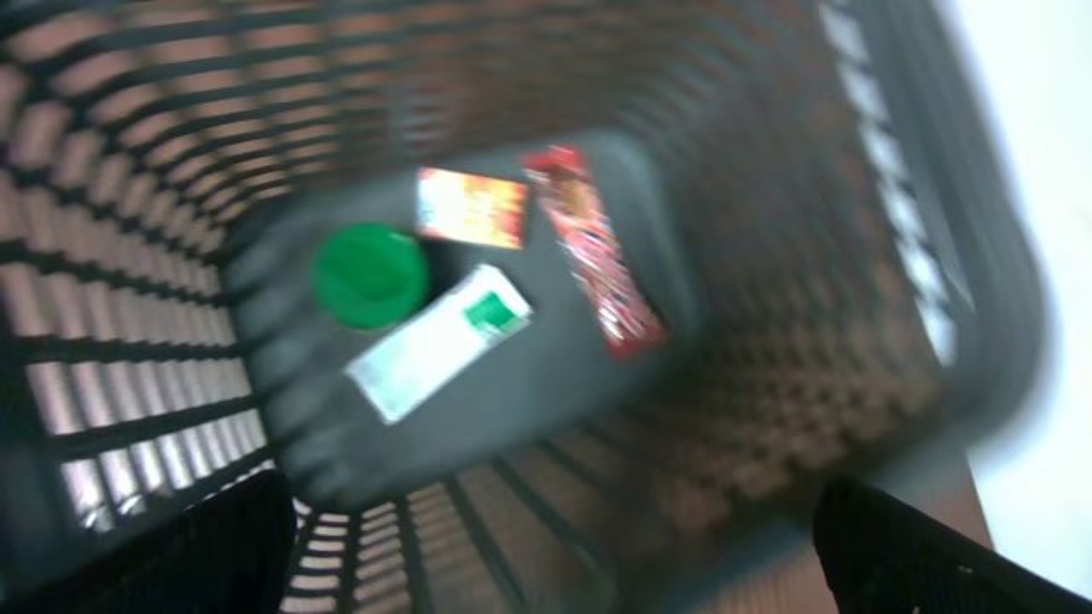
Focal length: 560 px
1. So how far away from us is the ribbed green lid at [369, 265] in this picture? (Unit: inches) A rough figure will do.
~13 inches
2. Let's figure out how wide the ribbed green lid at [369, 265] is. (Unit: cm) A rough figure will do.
~7 centimetres
